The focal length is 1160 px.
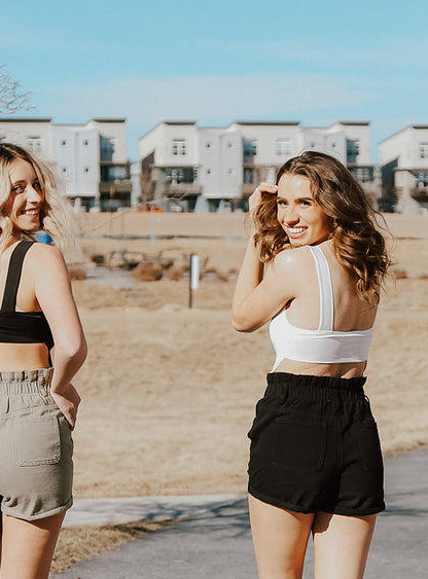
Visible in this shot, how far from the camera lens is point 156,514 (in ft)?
31.2

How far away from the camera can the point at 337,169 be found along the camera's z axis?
3.56 m

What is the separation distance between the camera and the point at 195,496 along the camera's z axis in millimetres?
10654

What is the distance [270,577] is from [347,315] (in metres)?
0.83

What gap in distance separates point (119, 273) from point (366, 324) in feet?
138

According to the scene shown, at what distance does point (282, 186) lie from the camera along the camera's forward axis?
3590 mm

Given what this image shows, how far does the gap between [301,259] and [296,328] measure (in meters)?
0.21

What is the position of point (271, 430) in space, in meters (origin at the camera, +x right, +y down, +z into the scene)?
(0.17, 0.43, 3.51)

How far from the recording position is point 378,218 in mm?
3760

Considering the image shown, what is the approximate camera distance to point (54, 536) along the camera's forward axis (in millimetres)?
3534

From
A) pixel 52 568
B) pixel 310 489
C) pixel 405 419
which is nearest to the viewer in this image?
pixel 310 489

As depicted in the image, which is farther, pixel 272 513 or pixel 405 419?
pixel 405 419

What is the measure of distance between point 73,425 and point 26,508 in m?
0.31

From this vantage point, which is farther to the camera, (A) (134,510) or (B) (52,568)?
(A) (134,510)

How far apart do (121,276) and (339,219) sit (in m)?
41.3

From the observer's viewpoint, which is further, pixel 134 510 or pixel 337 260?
pixel 134 510

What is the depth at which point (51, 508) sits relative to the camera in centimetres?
346

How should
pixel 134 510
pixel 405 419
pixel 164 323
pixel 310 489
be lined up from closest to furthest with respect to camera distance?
1. pixel 310 489
2. pixel 134 510
3. pixel 405 419
4. pixel 164 323

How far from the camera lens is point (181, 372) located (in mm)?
26262

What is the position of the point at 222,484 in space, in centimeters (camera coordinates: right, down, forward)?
(9, 196, 1158)

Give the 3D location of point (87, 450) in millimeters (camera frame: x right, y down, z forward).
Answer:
(-1818, 2333, 16769)

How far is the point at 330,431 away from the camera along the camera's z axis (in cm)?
347

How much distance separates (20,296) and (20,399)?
12.1 inches
